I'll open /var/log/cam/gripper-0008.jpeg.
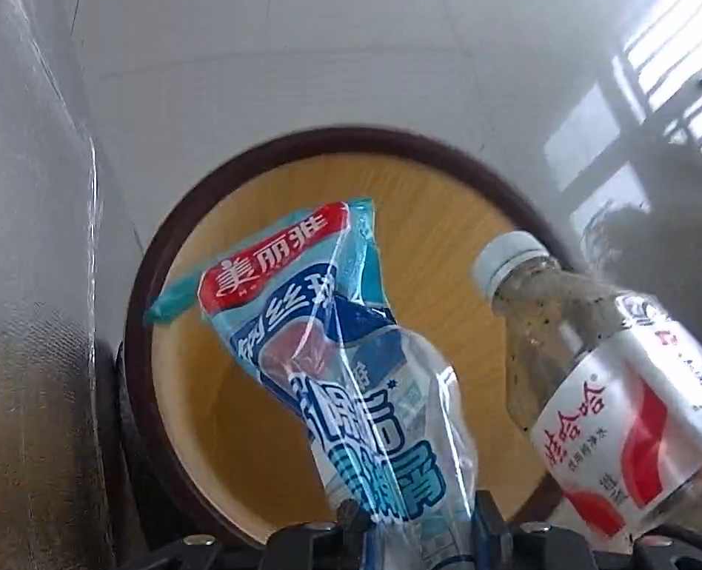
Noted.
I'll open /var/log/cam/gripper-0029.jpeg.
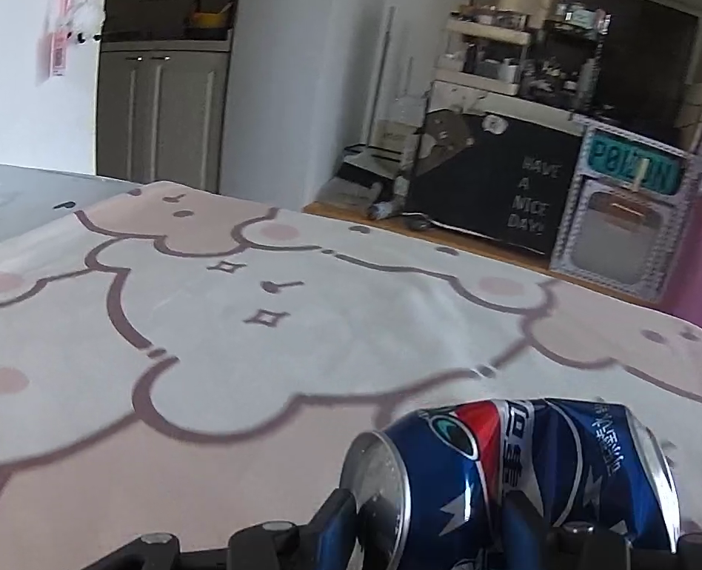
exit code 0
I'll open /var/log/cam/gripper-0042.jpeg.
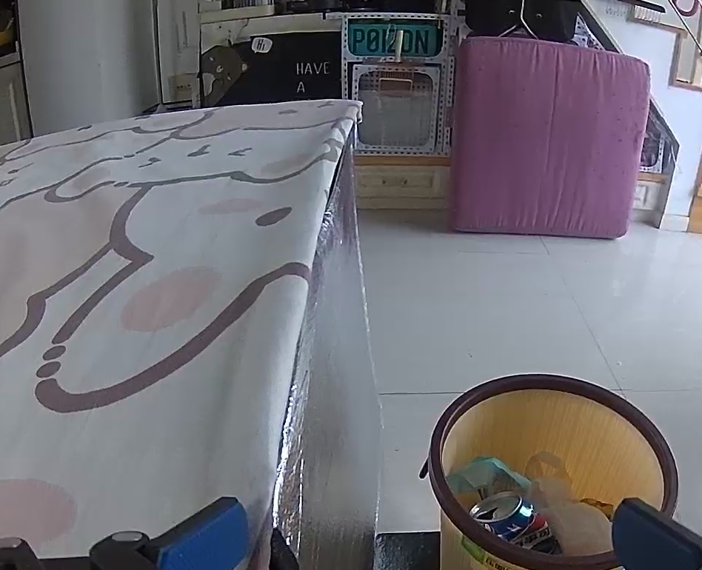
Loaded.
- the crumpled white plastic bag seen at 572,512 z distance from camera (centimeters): 51
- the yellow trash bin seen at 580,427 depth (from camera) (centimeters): 57
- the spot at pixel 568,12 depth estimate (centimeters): 180
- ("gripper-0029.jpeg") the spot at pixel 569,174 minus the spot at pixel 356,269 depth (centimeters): 136
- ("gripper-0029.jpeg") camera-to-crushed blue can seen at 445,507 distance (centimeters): 12
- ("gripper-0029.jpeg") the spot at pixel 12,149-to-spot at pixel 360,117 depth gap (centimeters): 149
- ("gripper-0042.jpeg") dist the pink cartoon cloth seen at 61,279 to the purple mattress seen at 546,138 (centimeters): 191
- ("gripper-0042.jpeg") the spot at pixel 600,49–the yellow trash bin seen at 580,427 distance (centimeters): 186
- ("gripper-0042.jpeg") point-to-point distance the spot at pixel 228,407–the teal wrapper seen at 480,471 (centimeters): 41
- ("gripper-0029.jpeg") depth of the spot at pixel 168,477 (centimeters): 27
